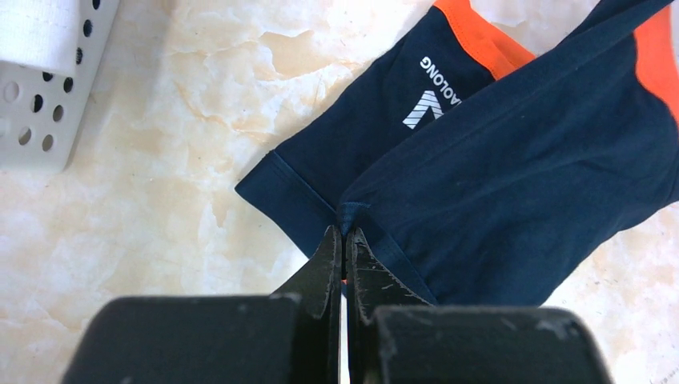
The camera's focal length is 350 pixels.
- How far from the point at column 508, row 196 is the point at column 184, row 218? Give it in cm. Digits only.
= 19.0
- From the camera, how far is the point at column 184, row 218? Give it in cm. Digits only.
= 19.1
- Does the point at column 327, row 201 sit beyond the 10 centimeters mark from the camera? Write 1 for yes and 0 for no.
= 1
